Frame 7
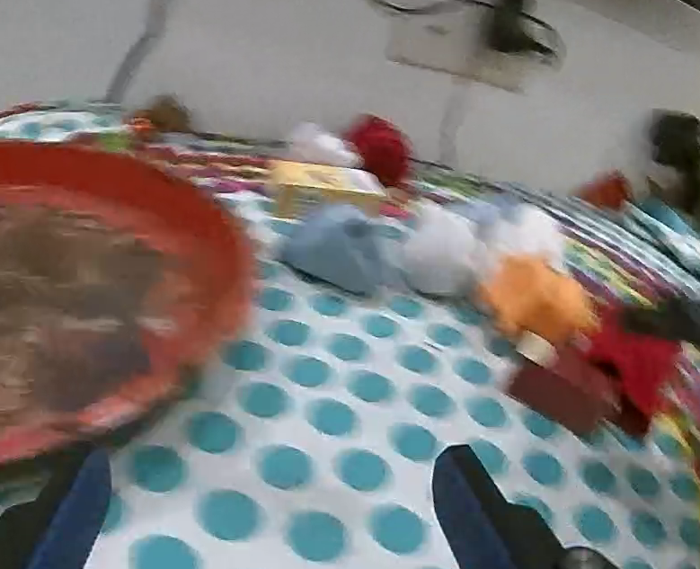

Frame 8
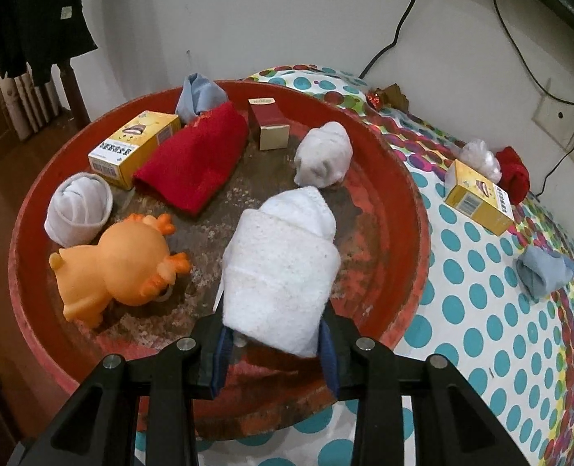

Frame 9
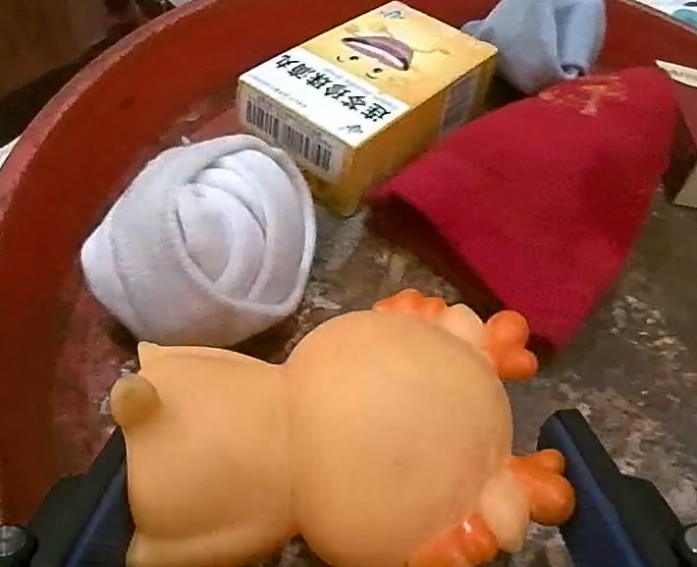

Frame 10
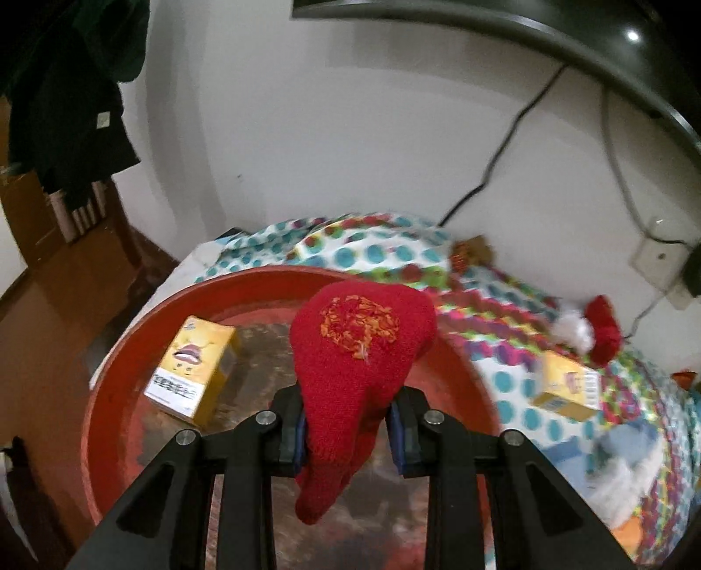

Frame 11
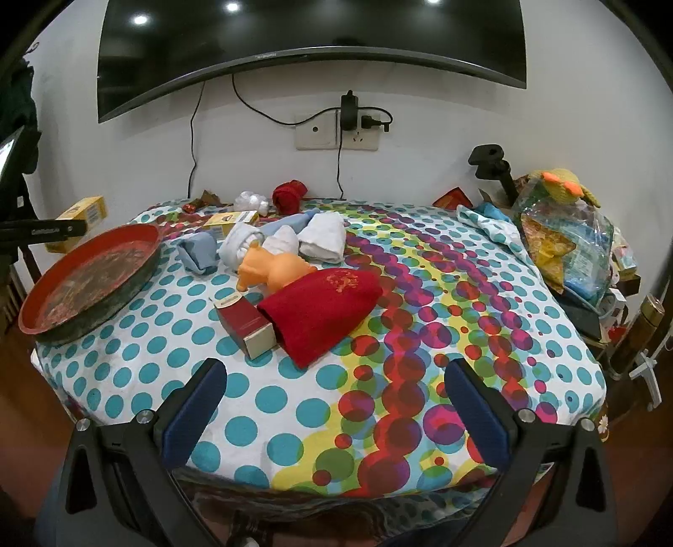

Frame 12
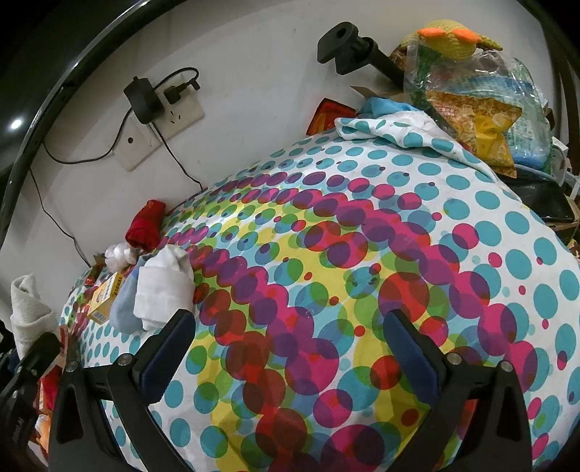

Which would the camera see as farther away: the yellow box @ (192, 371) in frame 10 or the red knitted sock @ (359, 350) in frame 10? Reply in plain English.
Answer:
The yellow box is farther.
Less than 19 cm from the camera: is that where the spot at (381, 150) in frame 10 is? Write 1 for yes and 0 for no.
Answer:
0
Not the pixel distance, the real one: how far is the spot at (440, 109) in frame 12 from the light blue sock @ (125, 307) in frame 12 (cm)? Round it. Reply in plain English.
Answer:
Around 39 cm.
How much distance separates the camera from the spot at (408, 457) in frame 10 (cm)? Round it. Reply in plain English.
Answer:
Approximately 6 cm.
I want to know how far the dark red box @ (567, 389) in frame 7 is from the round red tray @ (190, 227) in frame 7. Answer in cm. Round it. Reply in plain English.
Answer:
They're about 25 cm apart.
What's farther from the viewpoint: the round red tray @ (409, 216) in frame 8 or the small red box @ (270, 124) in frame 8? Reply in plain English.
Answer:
The small red box is the farther one.
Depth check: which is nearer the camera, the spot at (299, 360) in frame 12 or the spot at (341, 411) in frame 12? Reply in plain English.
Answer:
The spot at (341, 411) in frame 12 is in front.
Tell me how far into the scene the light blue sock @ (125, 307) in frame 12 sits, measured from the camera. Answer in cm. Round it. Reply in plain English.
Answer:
Its depth is about 17 cm.
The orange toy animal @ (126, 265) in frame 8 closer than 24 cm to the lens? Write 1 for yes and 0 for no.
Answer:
1
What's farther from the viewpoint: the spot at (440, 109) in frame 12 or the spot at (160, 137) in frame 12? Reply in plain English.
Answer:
The farther one is the spot at (160, 137) in frame 12.
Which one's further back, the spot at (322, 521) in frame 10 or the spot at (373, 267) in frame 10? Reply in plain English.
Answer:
The spot at (373, 267) in frame 10 sits farther back.
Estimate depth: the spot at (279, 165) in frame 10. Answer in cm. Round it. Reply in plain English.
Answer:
Roughly 46 cm from the viewpoint.
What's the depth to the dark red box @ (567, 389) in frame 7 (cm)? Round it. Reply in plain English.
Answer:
About 28 cm from the camera.
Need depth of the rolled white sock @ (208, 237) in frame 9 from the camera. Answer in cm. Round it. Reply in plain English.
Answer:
13 cm or so.
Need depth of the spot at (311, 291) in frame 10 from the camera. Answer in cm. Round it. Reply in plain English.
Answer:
About 26 cm from the camera.
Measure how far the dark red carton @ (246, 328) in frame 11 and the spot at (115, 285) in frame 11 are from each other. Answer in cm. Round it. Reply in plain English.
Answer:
Around 20 cm, point to point.
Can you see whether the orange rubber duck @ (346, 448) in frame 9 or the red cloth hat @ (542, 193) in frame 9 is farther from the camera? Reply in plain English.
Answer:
The red cloth hat, it's more distant.
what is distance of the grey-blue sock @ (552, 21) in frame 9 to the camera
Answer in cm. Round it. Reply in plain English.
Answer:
The depth is 19 cm.
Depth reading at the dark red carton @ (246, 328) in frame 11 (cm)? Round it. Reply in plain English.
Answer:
I'd estimate 20 cm.
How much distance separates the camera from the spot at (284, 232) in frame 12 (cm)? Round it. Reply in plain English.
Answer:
Estimated at 20 cm.
